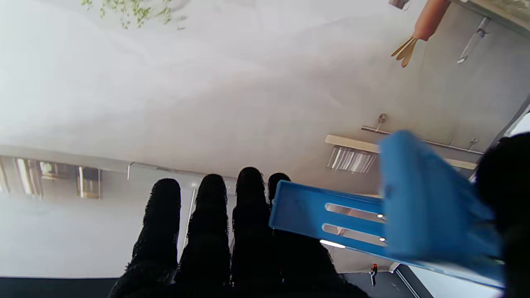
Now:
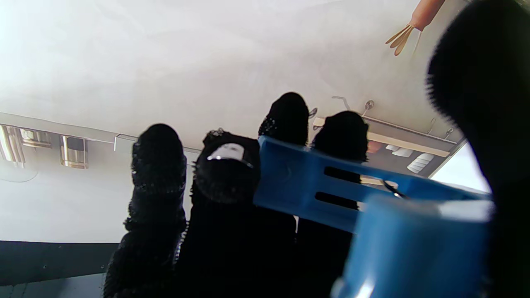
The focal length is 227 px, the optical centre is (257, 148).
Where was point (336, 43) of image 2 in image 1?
[341, 60]
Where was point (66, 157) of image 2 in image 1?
[81, 188]
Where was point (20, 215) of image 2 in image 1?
[36, 249]
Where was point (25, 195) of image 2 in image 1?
[41, 228]
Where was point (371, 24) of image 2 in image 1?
[374, 39]
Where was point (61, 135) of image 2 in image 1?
[77, 166]
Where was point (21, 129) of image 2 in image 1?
[41, 162]
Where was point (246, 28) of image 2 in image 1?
[251, 52]
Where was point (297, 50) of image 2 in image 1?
[302, 69]
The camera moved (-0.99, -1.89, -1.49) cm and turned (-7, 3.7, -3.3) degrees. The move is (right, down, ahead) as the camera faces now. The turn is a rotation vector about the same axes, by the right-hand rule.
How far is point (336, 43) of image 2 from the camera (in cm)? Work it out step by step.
Same point in image 1: (341, 60)
Lens distortion: small
Without the rotation = (341, 60) rotated by (7, -3.7, 3.3) degrees = (335, 34)
Shift in y = 34 − 43 = -9 px, too small to triangulate
Depth by eye ≈ 60.3 cm
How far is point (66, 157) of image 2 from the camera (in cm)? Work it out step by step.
Same point in image 1: (81, 188)
Lens distortion: small
Without the rotation = (81, 188) rotated by (7, -3.7, 3.3) degrees = (57, 150)
Shift in x = 57 − 66 = -9 px, too small to triangulate
Depth by eye ≈ 64.5 cm
